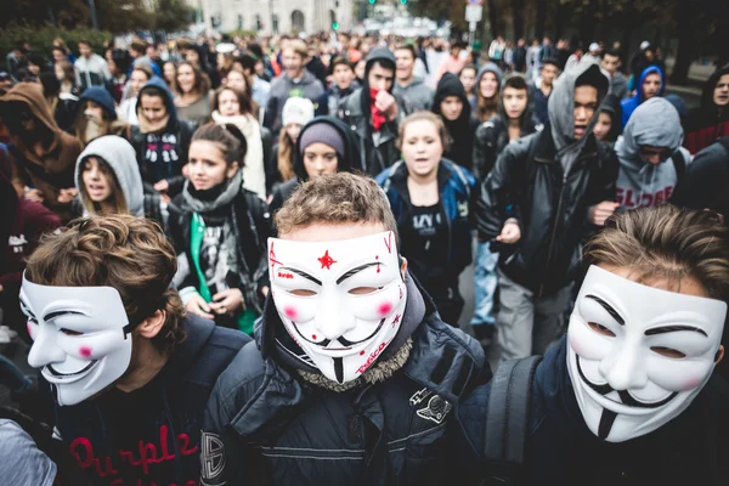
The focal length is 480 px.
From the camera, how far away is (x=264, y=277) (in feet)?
8.89

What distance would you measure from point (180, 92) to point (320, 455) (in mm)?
5572

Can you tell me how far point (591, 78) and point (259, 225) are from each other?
2.18 metres

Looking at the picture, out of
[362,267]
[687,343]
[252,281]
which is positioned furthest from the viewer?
[252,281]

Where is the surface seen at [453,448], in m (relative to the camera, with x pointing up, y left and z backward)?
(-0.67, -0.29, -1.55)

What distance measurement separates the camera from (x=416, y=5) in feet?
198

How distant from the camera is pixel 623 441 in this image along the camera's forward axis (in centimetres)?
136

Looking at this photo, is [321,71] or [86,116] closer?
[86,116]

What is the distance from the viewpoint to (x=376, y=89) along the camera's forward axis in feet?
15.7

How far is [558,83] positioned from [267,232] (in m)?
2.01

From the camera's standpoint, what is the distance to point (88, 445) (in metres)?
1.71

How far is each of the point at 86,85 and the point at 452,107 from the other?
8809 millimetres

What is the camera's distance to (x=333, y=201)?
1.52m

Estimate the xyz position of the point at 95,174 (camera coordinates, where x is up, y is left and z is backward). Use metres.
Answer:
(0.42, 1.64, -2.93)

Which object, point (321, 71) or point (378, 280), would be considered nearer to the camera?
point (378, 280)

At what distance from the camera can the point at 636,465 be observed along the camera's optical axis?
1.35 metres

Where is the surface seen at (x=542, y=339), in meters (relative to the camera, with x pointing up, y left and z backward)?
(-0.66, -1.22, -3.28)

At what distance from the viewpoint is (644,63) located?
783 cm

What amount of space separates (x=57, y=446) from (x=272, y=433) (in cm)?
86

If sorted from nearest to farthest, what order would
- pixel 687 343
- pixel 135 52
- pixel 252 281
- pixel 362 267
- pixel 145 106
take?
pixel 687 343 < pixel 362 267 < pixel 252 281 < pixel 145 106 < pixel 135 52

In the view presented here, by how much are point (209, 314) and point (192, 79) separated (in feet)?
13.0

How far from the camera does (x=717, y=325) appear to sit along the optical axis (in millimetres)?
1195

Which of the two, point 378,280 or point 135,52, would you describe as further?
point 135,52
